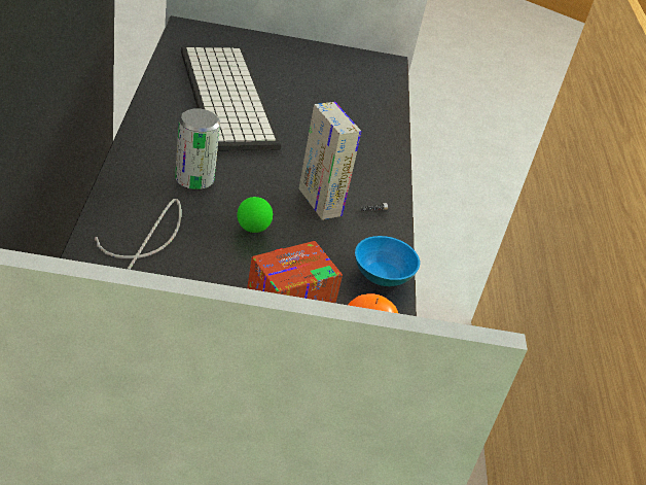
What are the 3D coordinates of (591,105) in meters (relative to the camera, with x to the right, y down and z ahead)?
(0.540, -0.275, 1.768)

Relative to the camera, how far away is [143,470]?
36.60 inches

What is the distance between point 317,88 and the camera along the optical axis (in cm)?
178.1

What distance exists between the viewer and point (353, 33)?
1.925 m

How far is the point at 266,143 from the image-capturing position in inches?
61.83

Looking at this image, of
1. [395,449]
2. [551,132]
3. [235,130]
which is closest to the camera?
[395,449]

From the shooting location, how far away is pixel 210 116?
1407 mm

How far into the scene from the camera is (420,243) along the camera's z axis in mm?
2709

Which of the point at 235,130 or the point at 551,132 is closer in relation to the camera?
the point at 235,130

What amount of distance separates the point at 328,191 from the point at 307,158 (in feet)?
0.265

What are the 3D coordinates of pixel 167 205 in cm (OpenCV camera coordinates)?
(-25.1, -6.0, 140.5)

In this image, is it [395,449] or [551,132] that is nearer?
[395,449]

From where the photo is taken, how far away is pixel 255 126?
1.603 metres

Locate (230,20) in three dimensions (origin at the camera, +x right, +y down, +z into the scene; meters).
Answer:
(-0.203, -0.489, 1.921)

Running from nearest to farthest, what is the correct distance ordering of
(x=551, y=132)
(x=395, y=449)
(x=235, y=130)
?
(x=395, y=449)
(x=235, y=130)
(x=551, y=132)

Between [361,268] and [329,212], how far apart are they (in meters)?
0.160

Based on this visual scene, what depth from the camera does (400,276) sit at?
136.2 centimetres

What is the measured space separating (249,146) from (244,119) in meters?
0.076

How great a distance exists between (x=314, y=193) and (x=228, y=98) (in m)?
0.328

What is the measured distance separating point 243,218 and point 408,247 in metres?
0.263

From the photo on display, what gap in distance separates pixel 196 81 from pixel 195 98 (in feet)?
0.170

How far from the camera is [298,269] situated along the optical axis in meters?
1.095

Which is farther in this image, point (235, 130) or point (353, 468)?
point (235, 130)
